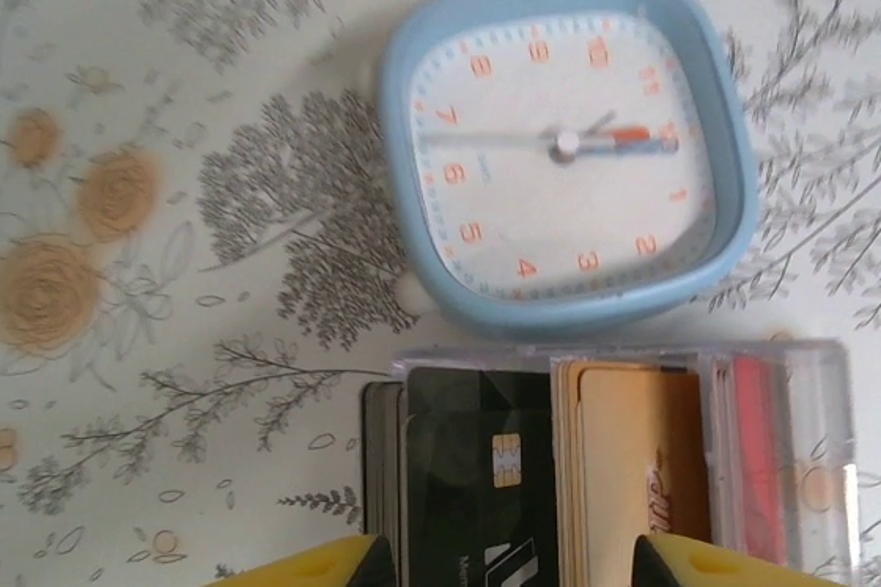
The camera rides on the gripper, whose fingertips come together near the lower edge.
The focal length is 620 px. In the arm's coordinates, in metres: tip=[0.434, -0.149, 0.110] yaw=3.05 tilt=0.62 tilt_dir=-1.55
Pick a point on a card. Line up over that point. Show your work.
Card: pixel (483, 546)
Spot straight below the gripper: (524, 533)
Error right in the picture ≈ -0.008 m
Error up in the picture ≈ -0.002 m
Picture right, in the arm's axes = (cos(yaw), sin(yaw)) = (cos(3.05), sin(3.05)) = (-0.996, 0.091)
Picture up, in the arm's axes = (-sin(yaw), cos(yaw)) = (-0.091, -0.996)
Move = error right × picture right + error up × picture up = -0.008 × (-0.996, 0.091) + (-0.002) × (-0.091, -0.996) = (0.008, 0.001) m
Target = tip + move = (0.434, -0.149) + (0.008, 0.001) = (0.442, -0.148) m
Distance to move = √(0.008² + 0.001²) = 0.008 m
Lined up already (within 0.02 m)? 0.008 < 0.02, so yes
